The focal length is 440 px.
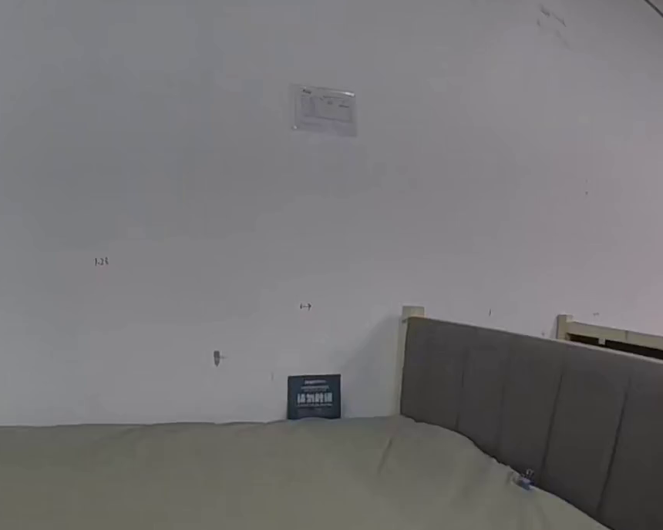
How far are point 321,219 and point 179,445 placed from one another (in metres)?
0.79

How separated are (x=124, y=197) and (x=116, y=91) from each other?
0.34 meters

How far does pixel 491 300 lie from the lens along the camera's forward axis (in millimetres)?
1630

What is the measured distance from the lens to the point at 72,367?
1062 mm

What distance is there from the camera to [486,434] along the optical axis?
36.73 inches

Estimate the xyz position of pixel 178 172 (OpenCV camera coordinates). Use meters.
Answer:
(-0.430, -0.282, 1.215)

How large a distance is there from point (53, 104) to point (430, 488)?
1.39m

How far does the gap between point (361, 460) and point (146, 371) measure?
0.66 metres

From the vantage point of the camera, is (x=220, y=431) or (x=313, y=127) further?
(x=313, y=127)

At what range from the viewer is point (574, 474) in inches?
26.81

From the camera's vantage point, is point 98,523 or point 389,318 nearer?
point 98,523

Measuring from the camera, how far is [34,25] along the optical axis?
1.06 meters

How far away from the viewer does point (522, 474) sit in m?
0.79

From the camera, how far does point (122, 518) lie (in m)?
0.56

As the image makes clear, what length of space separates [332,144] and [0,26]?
45.32 inches

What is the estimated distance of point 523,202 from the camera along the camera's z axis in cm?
171.9

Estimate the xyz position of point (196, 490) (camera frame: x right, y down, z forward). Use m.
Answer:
(-0.242, 0.418, 0.711)

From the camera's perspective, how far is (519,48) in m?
1.80

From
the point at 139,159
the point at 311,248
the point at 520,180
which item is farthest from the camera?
the point at 520,180

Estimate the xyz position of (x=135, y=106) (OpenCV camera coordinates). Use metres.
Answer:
(-0.549, -0.494, 1.175)

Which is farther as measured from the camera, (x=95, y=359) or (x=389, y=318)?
(x=389, y=318)

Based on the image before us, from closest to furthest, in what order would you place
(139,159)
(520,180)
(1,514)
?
1. (1,514)
2. (139,159)
3. (520,180)

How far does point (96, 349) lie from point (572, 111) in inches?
88.56
